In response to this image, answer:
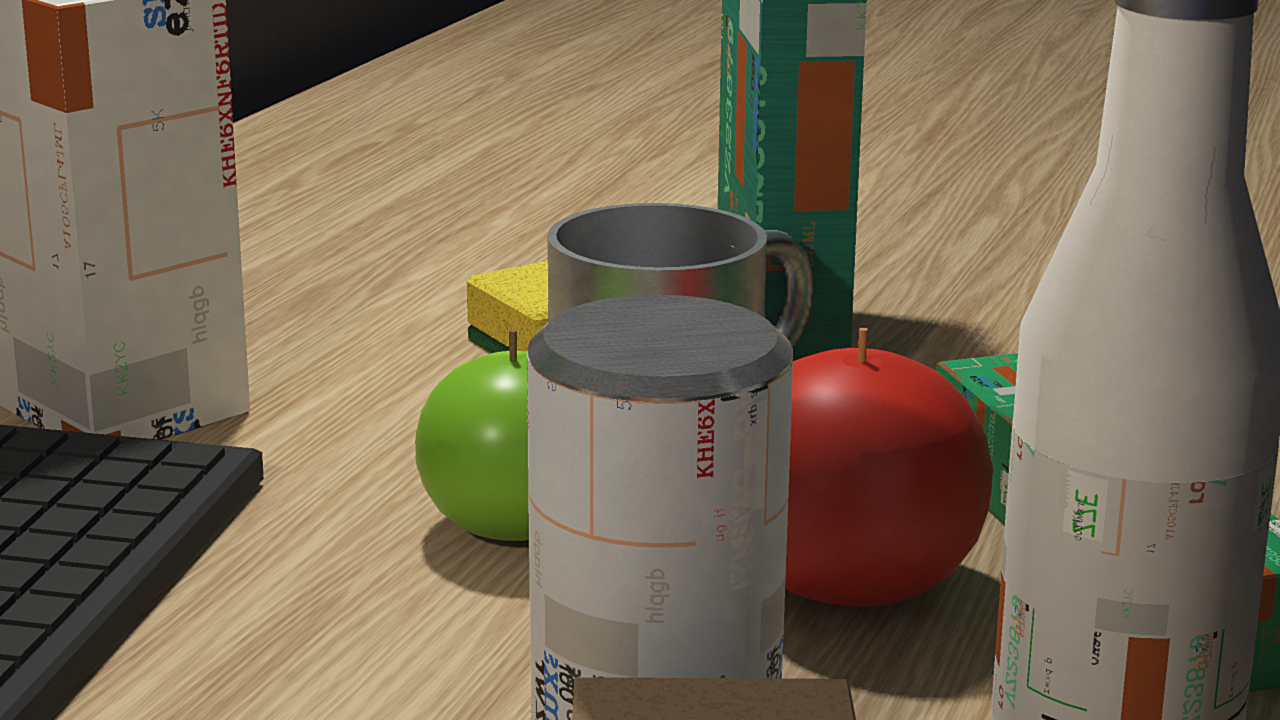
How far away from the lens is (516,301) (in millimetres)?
850

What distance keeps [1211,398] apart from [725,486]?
0.118 meters

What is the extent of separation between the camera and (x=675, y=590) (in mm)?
535

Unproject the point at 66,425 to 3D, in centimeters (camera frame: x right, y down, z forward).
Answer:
(-20.4, 2.3, 78.2)

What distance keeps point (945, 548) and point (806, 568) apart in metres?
0.041

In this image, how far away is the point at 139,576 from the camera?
0.660 meters

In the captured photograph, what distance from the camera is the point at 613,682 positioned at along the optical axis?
1.718ft

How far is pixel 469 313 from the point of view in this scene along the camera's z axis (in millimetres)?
881

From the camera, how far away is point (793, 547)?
0.643 meters

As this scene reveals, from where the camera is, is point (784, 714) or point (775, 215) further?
point (775, 215)

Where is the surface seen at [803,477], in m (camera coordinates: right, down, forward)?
(0.047, 0.034, 0.636)

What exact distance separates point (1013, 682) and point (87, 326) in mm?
374

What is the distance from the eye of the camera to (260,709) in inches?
24.15

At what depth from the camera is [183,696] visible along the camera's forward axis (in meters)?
0.620

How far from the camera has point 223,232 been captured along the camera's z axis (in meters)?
0.784

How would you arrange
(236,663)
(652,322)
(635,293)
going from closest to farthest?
(652,322), (236,663), (635,293)

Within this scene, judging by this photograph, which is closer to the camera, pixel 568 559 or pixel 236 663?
pixel 568 559

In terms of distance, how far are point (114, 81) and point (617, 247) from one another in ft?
0.610

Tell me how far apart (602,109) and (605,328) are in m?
0.695

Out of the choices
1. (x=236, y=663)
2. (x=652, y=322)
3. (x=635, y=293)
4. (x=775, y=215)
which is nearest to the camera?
(x=652, y=322)

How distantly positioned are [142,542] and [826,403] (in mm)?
216

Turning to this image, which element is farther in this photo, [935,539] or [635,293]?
[635,293]

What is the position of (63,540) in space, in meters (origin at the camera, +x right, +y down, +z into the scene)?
(-0.176, 0.055, 0.674)
